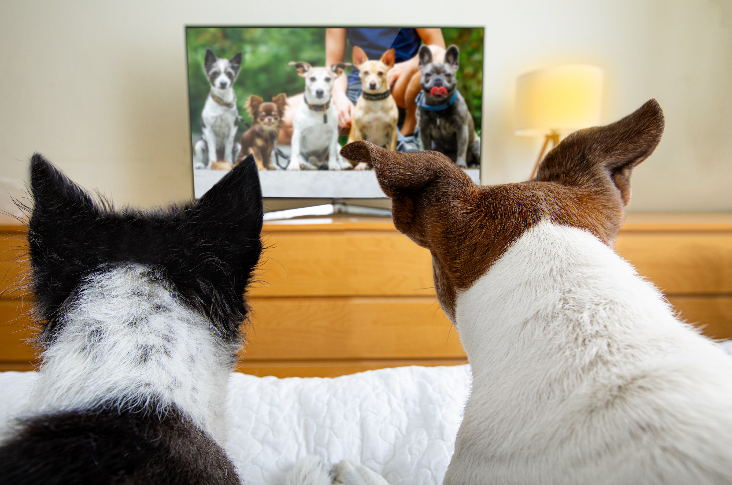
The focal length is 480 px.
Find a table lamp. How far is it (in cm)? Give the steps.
Position in the image: (558, 102)
Endpoints: (514, 133), (603, 71)
Size in pixels = √((603 − 514)² + (133 − 71)²) = 108 px
Real size ≈ 34.6 cm
Depth = focal length × real size / size in pixels = 480 × 34.6 / 108 = 153.8 cm
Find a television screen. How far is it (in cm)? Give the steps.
Position in the image: (331, 103)
Endpoints: (190, 112), (480, 92)
Size in pixels = √((480 − 190)² + (112 − 92)²) = 291 px
Real size ≈ 98.9 cm
Depth = focal length × real size / size in pixels = 480 × 98.9 / 291 = 163.1 cm
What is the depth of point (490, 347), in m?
0.589
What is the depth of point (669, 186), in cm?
183.7
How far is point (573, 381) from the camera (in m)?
0.528
